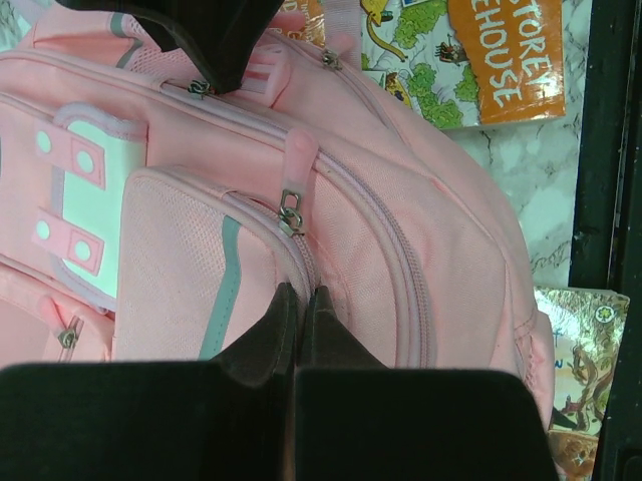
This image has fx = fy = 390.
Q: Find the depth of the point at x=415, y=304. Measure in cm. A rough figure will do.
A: About 15 cm
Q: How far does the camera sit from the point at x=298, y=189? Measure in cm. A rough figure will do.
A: About 15 cm
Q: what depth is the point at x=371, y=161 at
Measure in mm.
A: About 166 mm
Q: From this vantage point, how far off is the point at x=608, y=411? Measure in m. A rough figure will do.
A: About 0.30 m
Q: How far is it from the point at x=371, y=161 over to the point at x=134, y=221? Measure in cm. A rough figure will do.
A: About 11 cm
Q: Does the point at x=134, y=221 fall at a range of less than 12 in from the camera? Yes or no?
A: Yes
